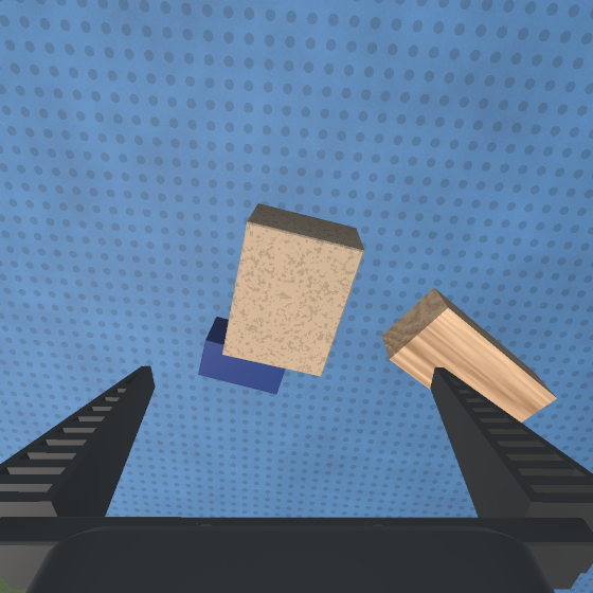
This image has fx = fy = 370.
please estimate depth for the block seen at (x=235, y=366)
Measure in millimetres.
230 millimetres
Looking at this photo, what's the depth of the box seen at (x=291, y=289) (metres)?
0.191 metres
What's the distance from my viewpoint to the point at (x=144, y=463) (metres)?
0.313 metres
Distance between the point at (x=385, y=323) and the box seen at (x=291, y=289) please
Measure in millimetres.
84 millimetres
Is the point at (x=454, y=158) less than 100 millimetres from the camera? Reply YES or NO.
NO
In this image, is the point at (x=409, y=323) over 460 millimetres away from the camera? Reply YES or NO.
NO
